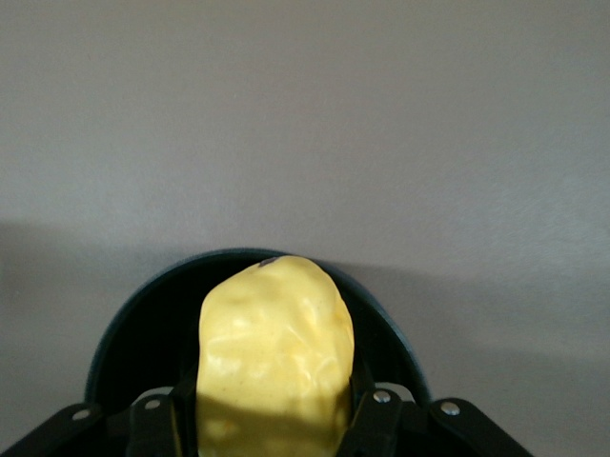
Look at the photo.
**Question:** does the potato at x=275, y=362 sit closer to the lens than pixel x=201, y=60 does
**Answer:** yes

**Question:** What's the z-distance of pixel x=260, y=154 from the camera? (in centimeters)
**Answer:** 26.6cm

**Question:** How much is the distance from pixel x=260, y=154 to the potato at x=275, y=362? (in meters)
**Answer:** 0.176m

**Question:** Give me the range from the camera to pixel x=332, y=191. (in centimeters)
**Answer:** 25.5cm

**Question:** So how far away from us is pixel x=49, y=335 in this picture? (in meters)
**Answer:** 0.290m

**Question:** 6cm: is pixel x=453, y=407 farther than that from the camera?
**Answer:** yes

